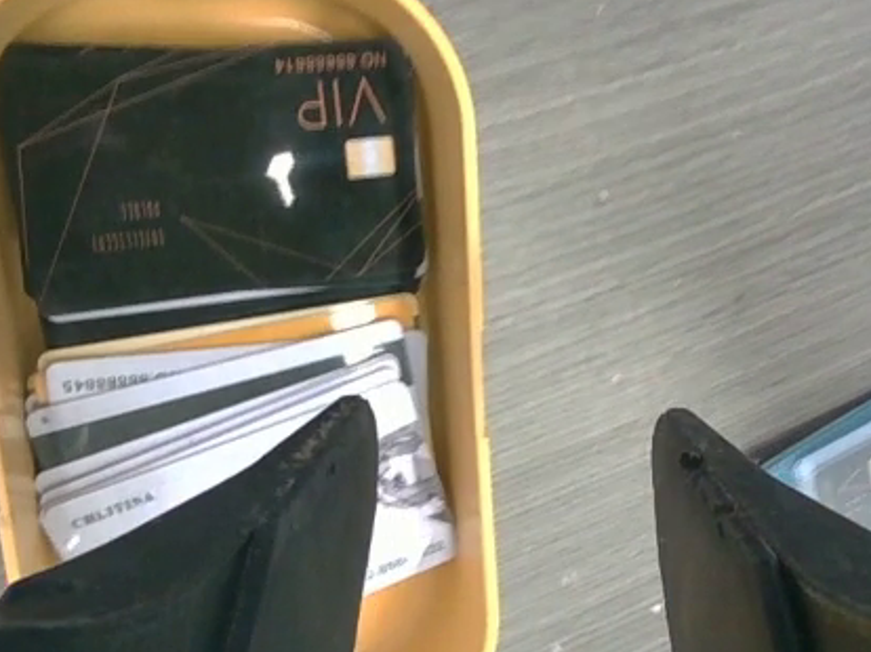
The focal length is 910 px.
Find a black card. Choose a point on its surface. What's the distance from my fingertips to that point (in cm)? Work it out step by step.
Where the fingertips would meet: at (510, 415), depth ≈ 14.9 cm
Black card: at (213, 165), depth ≈ 19.8 cm
Ahead = object depth - fingertip depth = 19.8 - 14.9 = 4.9 cm
Right of the fingertips ≈ -6.6 cm
Down from the fingertips ≈ -4.9 cm
Distance = √(ahead² + right² + down²) = √(4.9² + (-6.6)² + (-4.9)²) = 9.6 cm
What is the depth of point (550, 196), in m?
0.247
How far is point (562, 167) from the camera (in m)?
0.247
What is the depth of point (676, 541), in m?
0.117
